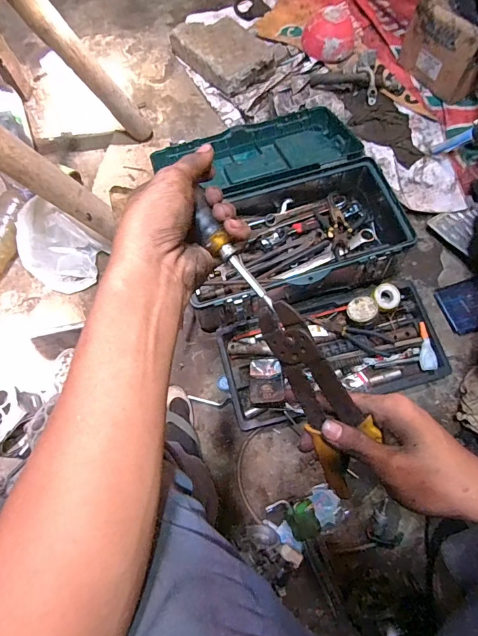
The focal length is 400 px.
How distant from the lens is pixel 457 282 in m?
0.868

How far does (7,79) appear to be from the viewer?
102.7cm

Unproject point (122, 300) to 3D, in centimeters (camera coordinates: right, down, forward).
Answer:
(-7.1, -1.1, 24.4)

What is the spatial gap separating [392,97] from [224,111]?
0.439 metres

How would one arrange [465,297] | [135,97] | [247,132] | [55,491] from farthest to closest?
[135,97] > [247,132] > [465,297] > [55,491]

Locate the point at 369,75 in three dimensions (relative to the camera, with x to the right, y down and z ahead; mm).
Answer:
(332, -619, 1012)

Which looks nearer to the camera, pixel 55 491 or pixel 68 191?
pixel 55 491

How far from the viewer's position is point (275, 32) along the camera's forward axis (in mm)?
1161

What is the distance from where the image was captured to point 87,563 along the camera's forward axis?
0.692ft

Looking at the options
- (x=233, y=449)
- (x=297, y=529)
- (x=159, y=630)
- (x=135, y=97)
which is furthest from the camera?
(x=135, y=97)

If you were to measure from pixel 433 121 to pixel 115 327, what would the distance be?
1.085 m

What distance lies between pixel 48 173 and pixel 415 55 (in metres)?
0.957

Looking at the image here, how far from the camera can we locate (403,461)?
0.282 meters

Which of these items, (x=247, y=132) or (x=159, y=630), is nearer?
(x=159, y=630)

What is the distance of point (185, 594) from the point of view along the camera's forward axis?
286mm

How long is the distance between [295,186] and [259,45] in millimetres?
493

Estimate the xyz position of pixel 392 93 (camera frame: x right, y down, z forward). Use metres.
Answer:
(0.396, -0.582, 1.026)

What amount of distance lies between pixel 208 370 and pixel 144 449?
585mm

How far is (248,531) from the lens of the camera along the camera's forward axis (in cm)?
67.7

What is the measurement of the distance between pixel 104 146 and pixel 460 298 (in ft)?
3.079

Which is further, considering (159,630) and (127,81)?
(127,81)

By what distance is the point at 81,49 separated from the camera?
809 mm

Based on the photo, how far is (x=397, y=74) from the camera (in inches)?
41.77
